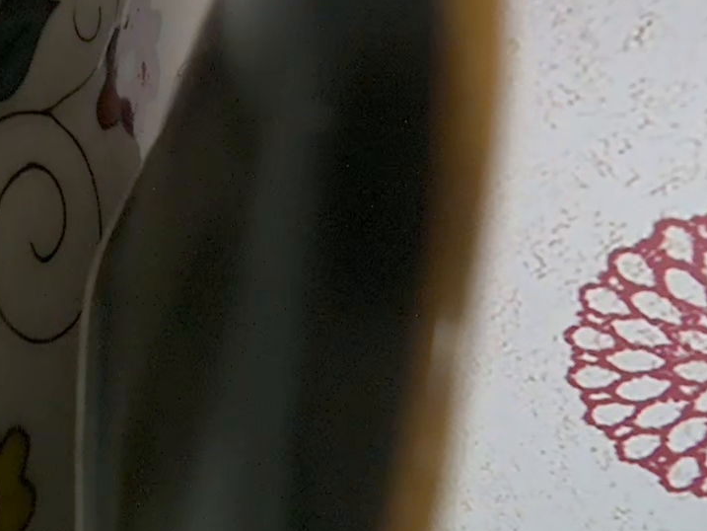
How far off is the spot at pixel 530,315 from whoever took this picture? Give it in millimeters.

About 552 millimeters.

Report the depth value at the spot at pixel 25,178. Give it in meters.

About 0.133 meters.

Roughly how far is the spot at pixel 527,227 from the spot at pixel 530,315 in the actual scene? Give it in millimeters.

About 63 millimeters.

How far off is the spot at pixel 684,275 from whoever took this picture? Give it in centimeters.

About 52.2 centimeters.

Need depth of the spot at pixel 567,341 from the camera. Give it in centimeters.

About 55.5 centimeters.

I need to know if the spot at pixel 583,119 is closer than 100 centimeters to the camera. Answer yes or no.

Yes.

